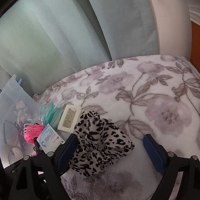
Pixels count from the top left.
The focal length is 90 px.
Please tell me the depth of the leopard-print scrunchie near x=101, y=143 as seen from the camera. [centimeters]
about 9.5 centimeters
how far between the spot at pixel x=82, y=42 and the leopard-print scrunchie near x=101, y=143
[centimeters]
about 20.3 centimeters
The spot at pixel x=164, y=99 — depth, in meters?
about 0.120 meters
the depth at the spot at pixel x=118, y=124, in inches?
about 5.2 inches
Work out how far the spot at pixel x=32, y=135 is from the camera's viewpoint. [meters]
about 0.153 meters
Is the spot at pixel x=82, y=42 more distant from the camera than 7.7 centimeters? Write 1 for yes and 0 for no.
1
